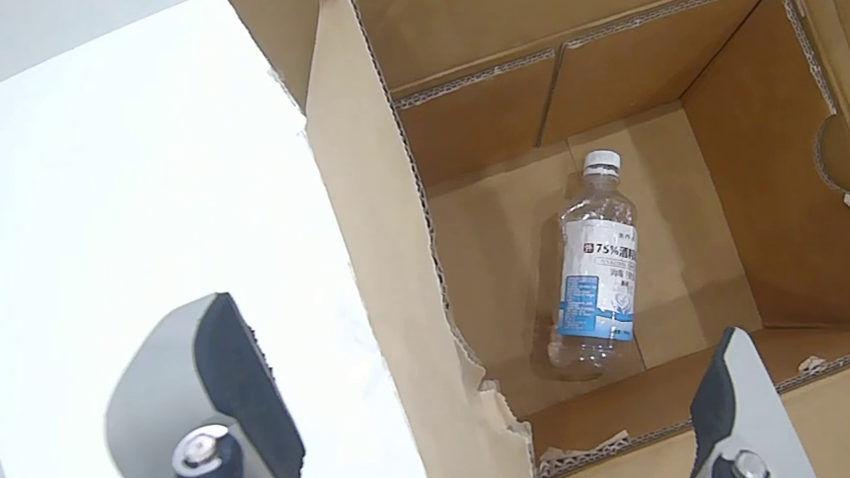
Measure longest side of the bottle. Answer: around 18.5 cm
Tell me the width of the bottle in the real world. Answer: around 5.5 cm
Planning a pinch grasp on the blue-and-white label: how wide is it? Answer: around 5.6 cm
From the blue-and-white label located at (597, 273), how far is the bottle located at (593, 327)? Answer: around 4.1 cm
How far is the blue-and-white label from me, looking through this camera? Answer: around 35.8 cm
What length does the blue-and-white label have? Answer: around 9.0 cm
